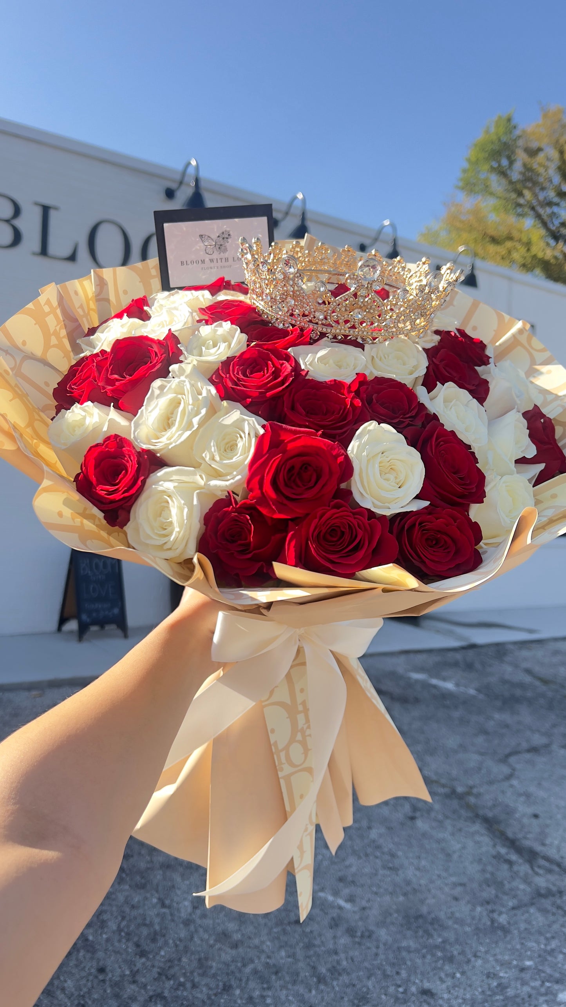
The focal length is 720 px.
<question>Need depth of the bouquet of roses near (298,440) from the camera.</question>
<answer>41.8 cm</answer>
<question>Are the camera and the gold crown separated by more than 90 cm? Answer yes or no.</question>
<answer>no</answer>
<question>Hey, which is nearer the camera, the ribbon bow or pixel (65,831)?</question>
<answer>pixel (65,831)</answer>
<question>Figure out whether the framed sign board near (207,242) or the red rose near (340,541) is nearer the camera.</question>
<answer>the red rose</answer>
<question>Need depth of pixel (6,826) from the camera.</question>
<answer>34.7 cm</answer>
